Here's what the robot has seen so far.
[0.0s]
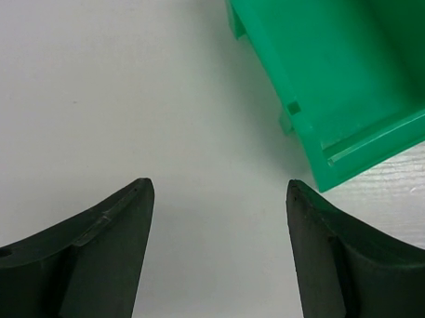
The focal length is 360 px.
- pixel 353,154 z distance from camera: 23.6 centimetres
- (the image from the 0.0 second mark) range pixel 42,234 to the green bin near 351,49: 26.9 centimetres
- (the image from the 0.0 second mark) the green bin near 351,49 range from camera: 28.4 centimetres
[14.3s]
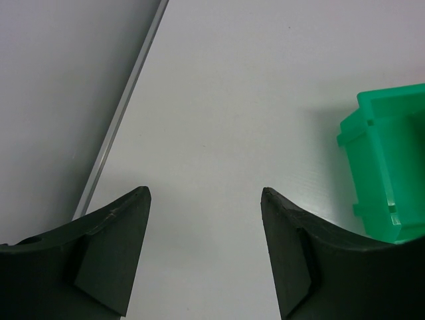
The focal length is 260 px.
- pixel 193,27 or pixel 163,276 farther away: pixel 193,27
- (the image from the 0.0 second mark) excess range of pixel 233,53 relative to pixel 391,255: 23.2 centimetres
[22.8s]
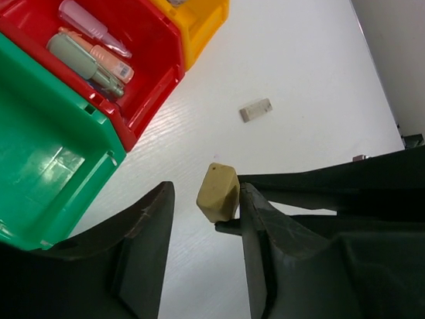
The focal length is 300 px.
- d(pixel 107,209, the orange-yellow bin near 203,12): 27.9 centimetres
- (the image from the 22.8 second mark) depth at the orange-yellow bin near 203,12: 39.7 centimetres
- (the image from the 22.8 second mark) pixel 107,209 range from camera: 31.7 centimetres
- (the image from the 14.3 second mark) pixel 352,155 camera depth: 32.0 centimetres
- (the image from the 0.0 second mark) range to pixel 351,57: 28.3 centimetres
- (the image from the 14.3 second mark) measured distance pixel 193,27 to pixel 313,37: 18.1 centimetres
